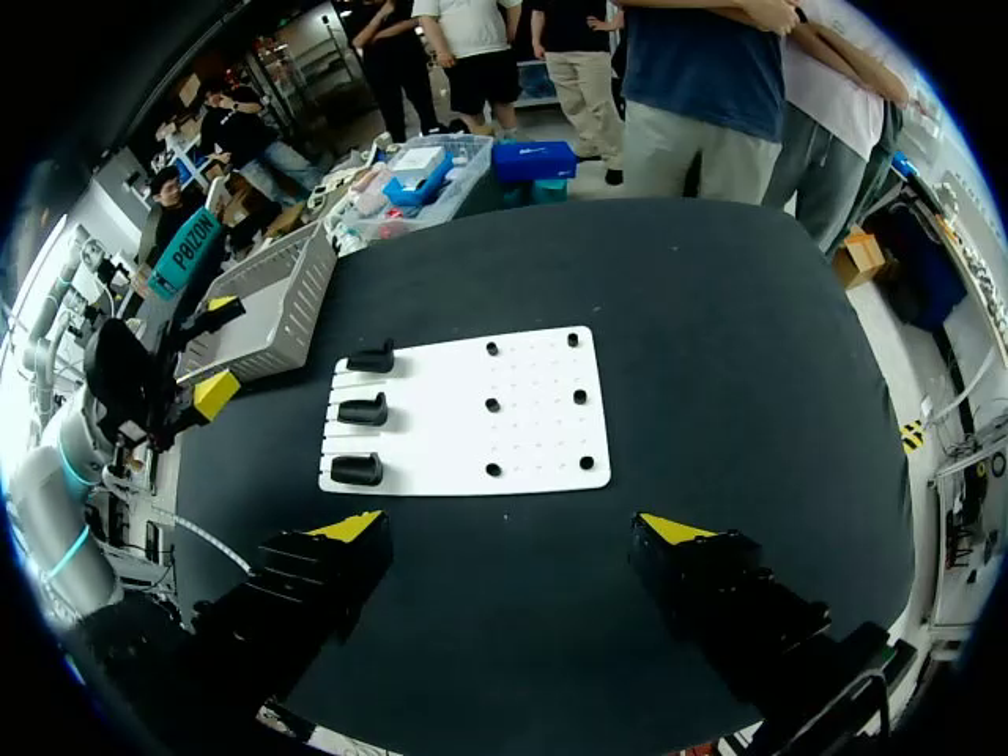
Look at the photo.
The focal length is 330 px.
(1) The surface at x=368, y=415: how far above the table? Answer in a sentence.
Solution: The surface at x=368, y=415 is 36 mm above the table.
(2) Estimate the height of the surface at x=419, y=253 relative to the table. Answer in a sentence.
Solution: The surface at x=419, y=253 is 0 mm above the table.
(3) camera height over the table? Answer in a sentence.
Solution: The lens's height over the table is 294 mm.
